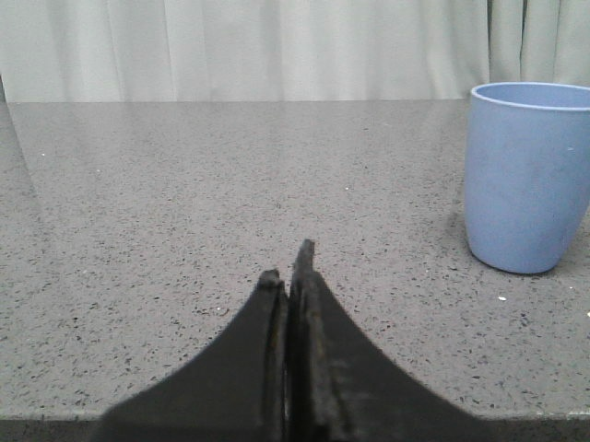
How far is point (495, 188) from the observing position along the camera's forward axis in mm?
261

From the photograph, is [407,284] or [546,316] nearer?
[546,316]

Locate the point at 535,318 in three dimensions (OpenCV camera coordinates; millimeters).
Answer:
(127, 63, 242)

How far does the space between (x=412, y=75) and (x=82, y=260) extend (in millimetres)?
614

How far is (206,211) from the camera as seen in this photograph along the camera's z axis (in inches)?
14.61

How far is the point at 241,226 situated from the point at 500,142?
0.188m

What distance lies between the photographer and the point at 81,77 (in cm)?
75.6

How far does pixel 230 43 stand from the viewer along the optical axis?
2.383 feet

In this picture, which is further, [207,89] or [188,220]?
[207,89]

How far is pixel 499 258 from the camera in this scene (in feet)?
0.922

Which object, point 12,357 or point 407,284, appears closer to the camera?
point 12,357

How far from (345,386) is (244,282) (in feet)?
0.700

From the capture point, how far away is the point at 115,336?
0.233m

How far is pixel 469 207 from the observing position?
0.288 metres

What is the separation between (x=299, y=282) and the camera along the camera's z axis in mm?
111

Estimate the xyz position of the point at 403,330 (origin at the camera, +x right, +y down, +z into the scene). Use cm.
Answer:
(5.6, 6.7, 23.5)

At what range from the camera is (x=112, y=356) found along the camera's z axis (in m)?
0.220

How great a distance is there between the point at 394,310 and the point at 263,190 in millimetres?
195

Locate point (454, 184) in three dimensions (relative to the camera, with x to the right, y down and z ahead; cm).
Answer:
(14.6, -1.5, 41.8)

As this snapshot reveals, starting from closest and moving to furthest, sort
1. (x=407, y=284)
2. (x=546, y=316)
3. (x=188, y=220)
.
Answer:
1. (x=546, y=316)
2. (x=407, y=284)
3. (x=188, y=220)

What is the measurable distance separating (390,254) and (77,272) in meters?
0.203

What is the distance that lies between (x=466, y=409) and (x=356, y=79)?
0.639 metres

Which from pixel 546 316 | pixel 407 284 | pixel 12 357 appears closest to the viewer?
pixel 12 357
